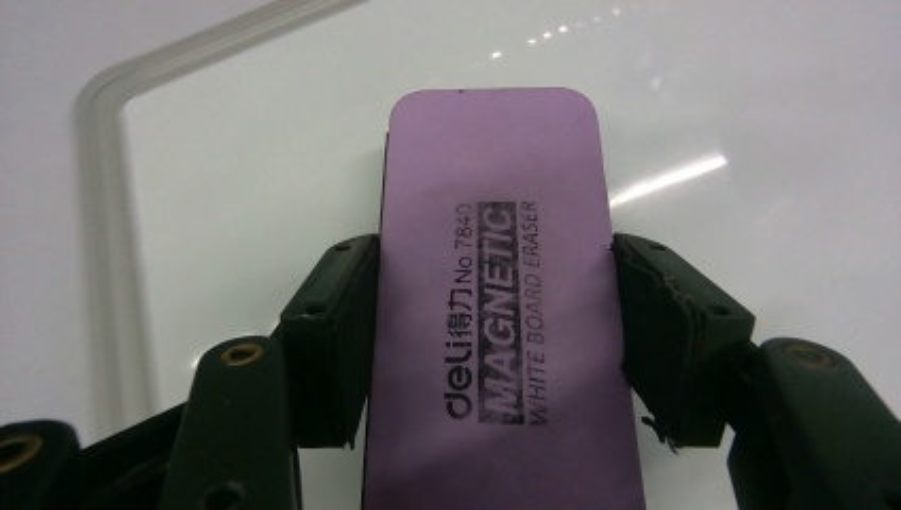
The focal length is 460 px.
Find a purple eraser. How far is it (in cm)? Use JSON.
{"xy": [502, 419], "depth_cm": 7.8}
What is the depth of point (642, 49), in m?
0.15
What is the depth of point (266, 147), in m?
0.16
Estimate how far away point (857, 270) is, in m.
0.12
